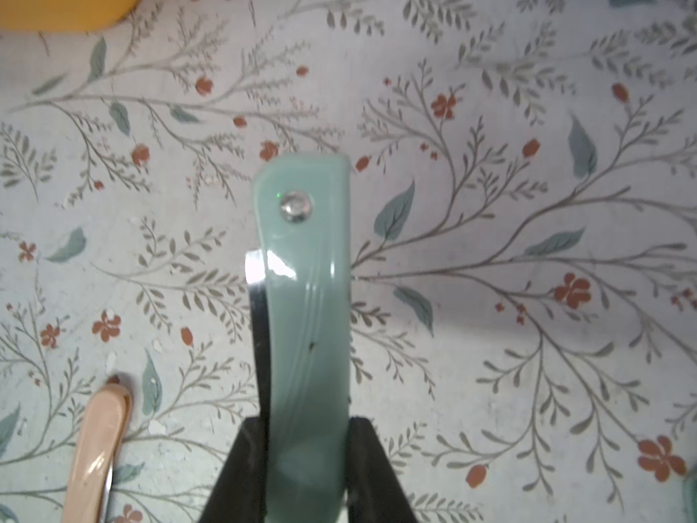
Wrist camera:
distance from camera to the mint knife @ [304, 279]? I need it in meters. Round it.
Estimated at 0.09 meters.

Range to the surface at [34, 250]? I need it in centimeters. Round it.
I'd estimate 19 centimeters.

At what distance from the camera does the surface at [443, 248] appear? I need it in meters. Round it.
0.19 meters from the camera.

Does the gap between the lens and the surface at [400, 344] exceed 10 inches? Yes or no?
No.

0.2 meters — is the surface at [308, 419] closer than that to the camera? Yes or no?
Yes.

